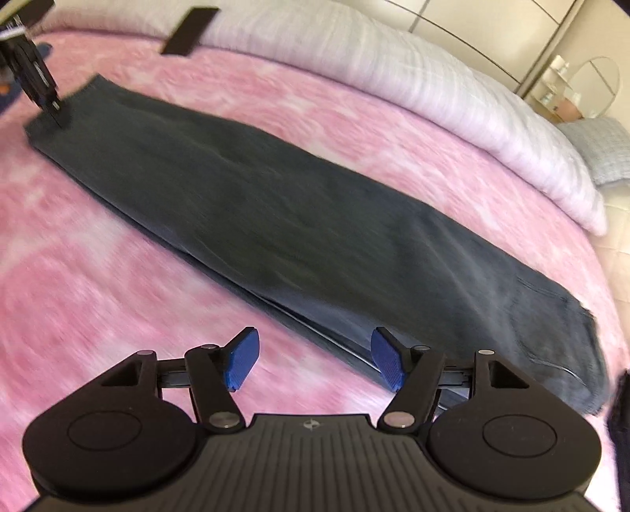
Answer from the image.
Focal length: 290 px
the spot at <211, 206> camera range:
25.5 cm
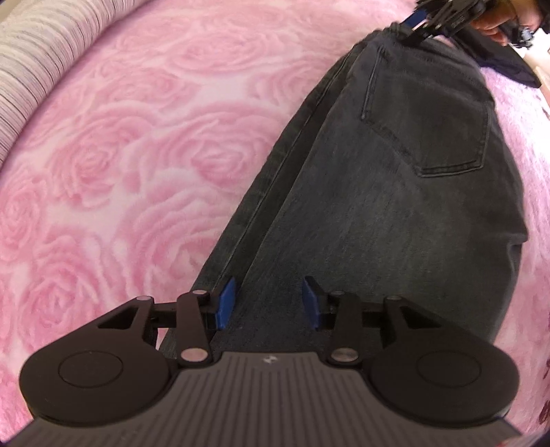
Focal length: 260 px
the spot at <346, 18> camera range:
32.6 cm
